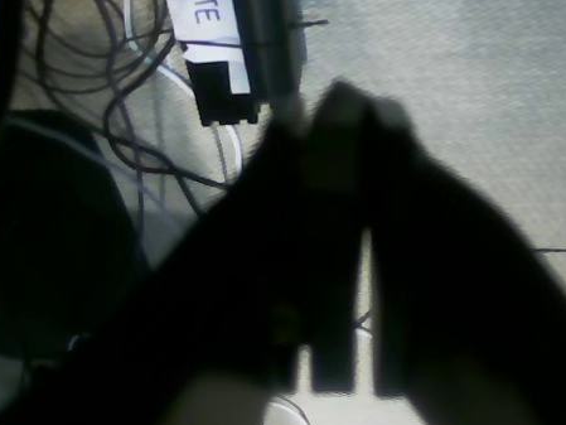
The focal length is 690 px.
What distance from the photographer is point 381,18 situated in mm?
669

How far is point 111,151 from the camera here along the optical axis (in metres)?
0.79

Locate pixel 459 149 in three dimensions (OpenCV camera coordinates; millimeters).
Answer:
(199, -71, 757)

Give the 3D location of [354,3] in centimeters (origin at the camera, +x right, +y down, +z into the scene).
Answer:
(7.1, -20.3, 65.9)

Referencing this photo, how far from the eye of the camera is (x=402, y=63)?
697 millimetres

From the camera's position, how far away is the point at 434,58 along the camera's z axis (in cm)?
68.8

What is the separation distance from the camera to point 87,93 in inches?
29.17

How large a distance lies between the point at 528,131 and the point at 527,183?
0.07m

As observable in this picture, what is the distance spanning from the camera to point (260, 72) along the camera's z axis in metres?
0.66

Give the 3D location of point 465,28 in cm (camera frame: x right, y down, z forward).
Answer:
(18.1, -18.1, 66.1)

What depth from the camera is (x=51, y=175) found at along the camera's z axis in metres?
0.82

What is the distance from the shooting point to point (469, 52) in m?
0.68

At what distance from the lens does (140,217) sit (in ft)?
2.78
